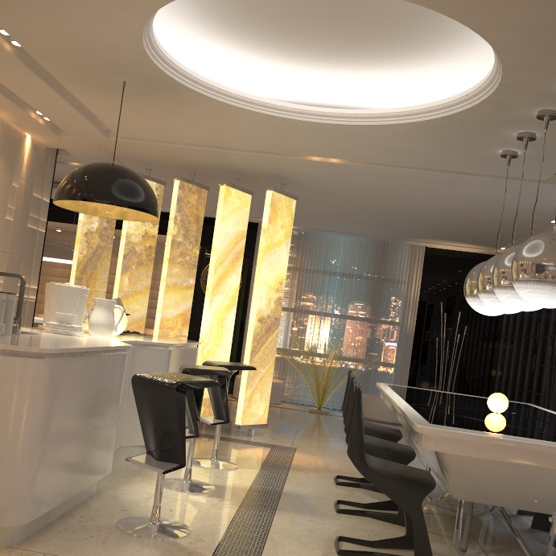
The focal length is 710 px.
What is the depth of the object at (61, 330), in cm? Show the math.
Endpoints: (43, 329), (84, 331)
Physical size ≈ 25.8 cm
Size in the image = √((84 - 43)² + (331 - 329)²) = 41 px
Distance from the camera = focal length · physical size / size in the image = 710 · 25.8 / 41 = 446.8 cm
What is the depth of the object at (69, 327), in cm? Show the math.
Endpoints: (42, 326), (85, 330)
Physical size ≈ 26.9 cm
Size in the image = √((85 - 42)² + (330 - 326)²) = 43 px
Distance from the camera = focal length · physical size / size in the image = 710 · 26.9 / 43 = 444.2 cm
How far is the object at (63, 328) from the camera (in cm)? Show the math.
Endpoints: (42, 328), (84, 330)
Physical size ≈ 25.9 cm
Size in the image = √((84 - 42)² + (330 - 328)²) = 42 px
Distance from the camera = focal length · physical size / size in the image = 710 · 25.9 / 42 = 437.8 cm
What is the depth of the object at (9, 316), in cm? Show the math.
Endpoints: (10, 292), (7, 335)
Physical size ≈ 20.9 cm
Size in the image = √((10 - 7)² + (335 - 292)²) = 43 px
Distance from the camera = focal length · physical size / size in the image = 710 · 20.9 / 43 = 345.1 cm
